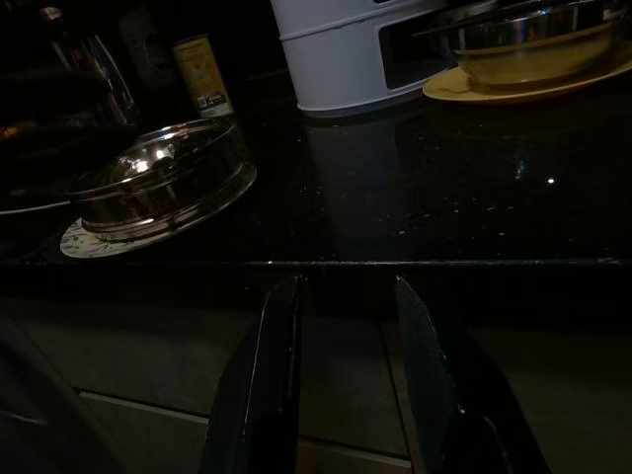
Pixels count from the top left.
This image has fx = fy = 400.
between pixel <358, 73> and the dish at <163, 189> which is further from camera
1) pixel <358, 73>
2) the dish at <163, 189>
1
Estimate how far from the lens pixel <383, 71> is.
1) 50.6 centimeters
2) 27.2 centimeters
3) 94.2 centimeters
1
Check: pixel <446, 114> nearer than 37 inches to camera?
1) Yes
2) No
1
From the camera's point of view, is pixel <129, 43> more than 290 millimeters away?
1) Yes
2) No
1
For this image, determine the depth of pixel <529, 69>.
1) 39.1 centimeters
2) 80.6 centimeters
1
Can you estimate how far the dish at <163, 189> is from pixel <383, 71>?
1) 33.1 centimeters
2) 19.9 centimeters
1
